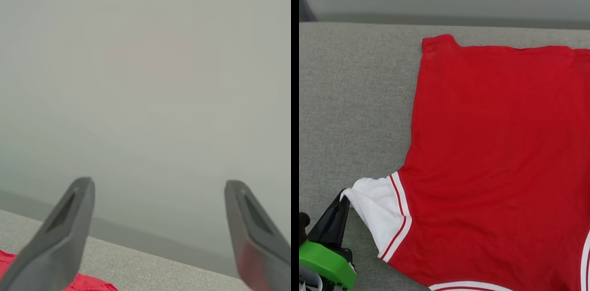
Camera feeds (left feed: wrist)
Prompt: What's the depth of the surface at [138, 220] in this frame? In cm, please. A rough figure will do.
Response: About 64 centimeters

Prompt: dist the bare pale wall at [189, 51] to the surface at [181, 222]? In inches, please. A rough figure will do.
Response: About 12 inches

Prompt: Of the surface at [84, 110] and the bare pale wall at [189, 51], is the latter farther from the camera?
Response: No

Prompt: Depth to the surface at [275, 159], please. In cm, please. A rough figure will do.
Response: About 48 centimeters

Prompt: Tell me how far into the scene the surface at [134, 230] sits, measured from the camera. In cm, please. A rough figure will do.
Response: About 66 centimeters

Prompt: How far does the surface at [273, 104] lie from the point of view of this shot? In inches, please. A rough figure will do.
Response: About 17 inches

